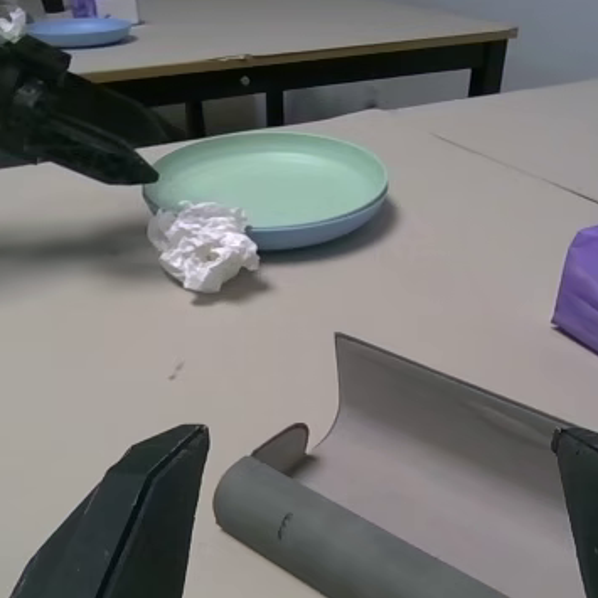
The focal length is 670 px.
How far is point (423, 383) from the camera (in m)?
0.273
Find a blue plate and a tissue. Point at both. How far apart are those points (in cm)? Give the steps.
Blue plate: at (90, 32), depth ≈ 116.0 cm
Tissue: at (202, 243), depth ≈ 40.6 cm
Offset in the image plane ≈ 64.1 cm
Depth offset = 116.0 − 40.6 = 75.4 cm
Total distance = √(offset in the image plane² + depth offset²) = √(64.1² + 75.4²) = 99.0 cm
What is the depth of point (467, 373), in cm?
35.4
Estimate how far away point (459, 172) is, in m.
0.621
